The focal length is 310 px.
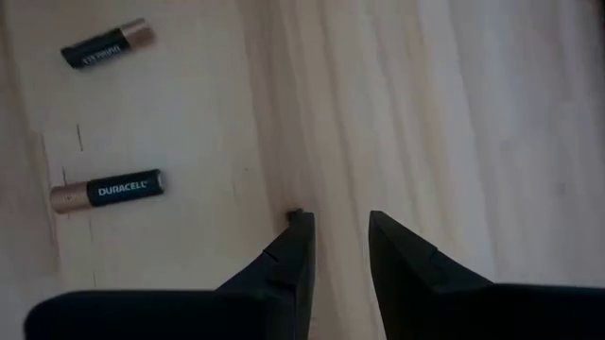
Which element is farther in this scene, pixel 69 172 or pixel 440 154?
pixel 440 154

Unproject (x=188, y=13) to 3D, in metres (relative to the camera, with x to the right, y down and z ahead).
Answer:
(-0.065, -0.088, 0.170)

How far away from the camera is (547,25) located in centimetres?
22.4

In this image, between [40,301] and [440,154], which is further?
[440,154]

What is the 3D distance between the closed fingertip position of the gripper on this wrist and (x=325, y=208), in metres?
0.075

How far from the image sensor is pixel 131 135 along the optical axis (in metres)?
0.162

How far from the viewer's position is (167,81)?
167mm

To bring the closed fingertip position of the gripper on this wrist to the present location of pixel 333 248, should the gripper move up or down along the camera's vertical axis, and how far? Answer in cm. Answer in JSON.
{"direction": "down", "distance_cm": 2.8}

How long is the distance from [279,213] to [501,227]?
15.6cm

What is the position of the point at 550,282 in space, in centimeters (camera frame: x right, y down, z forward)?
(17.8, 8.0, 22.0)

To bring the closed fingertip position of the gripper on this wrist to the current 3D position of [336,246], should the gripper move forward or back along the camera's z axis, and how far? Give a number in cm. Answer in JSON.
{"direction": "forward", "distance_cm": 7.6}

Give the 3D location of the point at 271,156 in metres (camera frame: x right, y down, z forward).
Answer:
(-0.019, -0.009, 0.178)

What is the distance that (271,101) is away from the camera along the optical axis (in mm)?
179

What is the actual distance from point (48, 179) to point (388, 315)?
171mm

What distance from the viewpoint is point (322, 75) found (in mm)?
186

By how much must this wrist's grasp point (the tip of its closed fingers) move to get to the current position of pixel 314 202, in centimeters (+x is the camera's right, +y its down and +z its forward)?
(-0.5, 0.0, 7.4)

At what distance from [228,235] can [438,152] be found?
14.3 cm

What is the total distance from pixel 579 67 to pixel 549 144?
66 millimetres

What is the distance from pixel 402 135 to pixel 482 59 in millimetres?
83

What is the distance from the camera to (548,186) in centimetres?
22.1

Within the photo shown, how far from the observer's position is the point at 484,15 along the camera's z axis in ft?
0.696

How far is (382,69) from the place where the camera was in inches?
7.66

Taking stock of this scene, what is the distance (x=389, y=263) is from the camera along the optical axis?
7.8 cm

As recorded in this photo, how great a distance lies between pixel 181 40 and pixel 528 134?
9.42 inches
